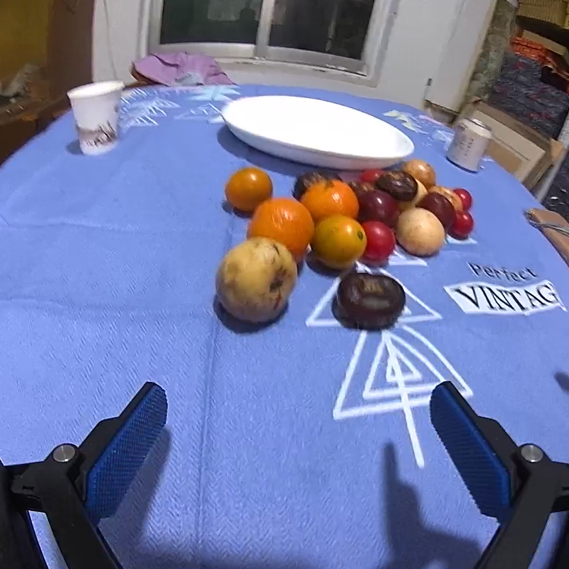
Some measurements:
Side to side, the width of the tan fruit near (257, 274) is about 4 centimetres.
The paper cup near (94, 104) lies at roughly 27 centimetres from the camera.
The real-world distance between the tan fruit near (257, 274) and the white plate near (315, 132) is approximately 36 centimetres.
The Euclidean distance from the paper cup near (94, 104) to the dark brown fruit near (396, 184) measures 34 centimetres.
